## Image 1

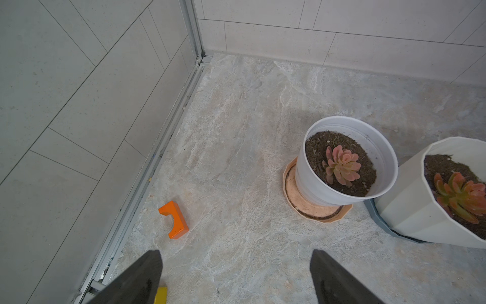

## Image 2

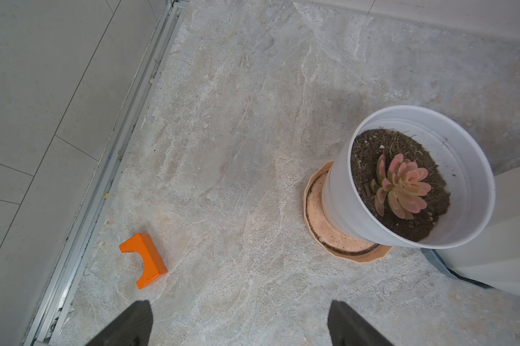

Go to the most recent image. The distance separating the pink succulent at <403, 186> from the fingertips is 206 mm.
